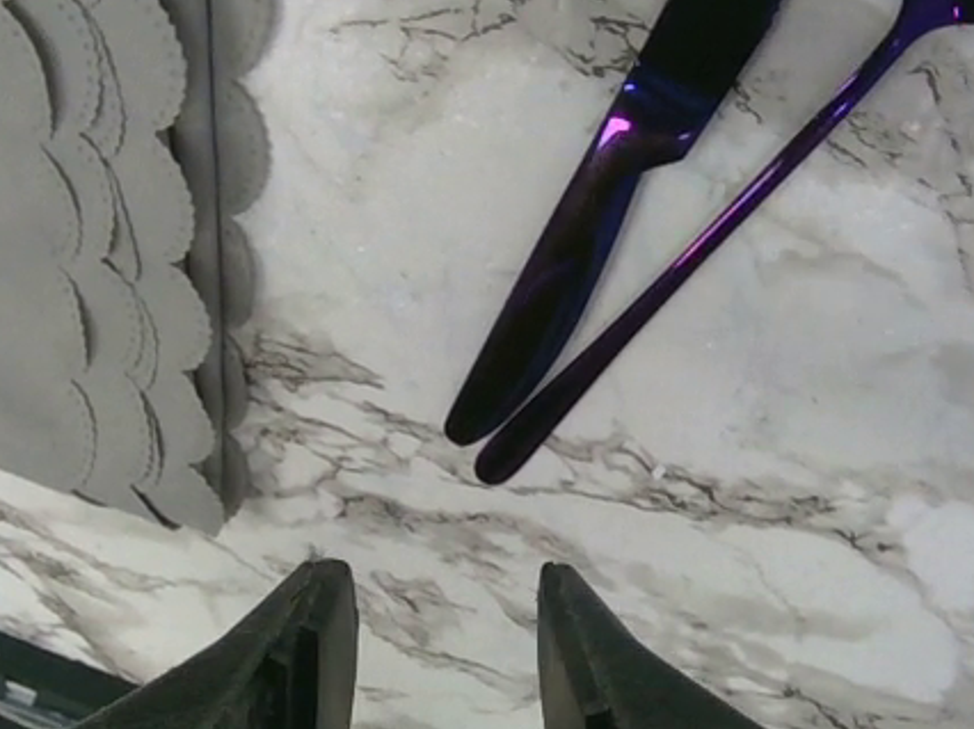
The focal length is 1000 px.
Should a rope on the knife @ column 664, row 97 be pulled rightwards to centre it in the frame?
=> no
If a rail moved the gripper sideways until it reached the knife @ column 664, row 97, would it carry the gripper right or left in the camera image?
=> right
